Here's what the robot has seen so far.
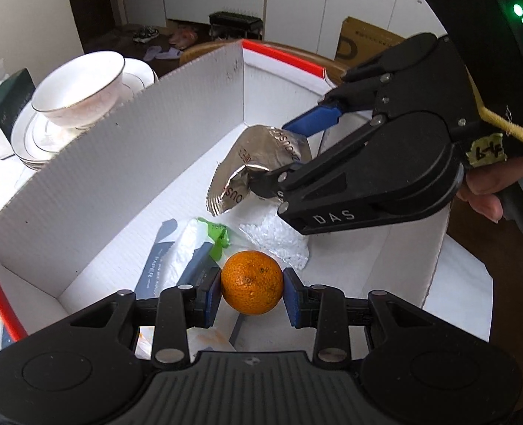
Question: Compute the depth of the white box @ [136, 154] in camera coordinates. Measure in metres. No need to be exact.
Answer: 0.20

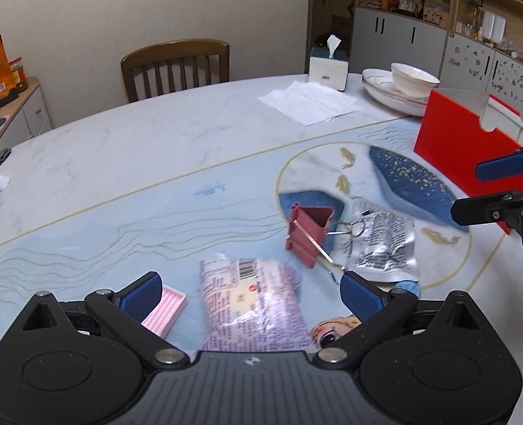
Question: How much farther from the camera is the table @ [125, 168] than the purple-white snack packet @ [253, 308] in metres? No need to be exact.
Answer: 0.18

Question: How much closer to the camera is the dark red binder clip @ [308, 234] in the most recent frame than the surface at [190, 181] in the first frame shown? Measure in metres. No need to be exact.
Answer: 0.05

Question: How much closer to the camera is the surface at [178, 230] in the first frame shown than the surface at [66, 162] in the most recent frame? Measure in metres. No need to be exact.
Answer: 0.16

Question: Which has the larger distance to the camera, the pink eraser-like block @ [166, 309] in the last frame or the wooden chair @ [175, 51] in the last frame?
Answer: wooden chair

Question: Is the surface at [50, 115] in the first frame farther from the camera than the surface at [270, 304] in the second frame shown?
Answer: yes

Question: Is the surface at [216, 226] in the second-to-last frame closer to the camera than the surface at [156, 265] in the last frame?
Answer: yes

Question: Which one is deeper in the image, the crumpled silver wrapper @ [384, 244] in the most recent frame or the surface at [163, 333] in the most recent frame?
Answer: crumpled silver wrapper @ [384, 244] in the most recent frame

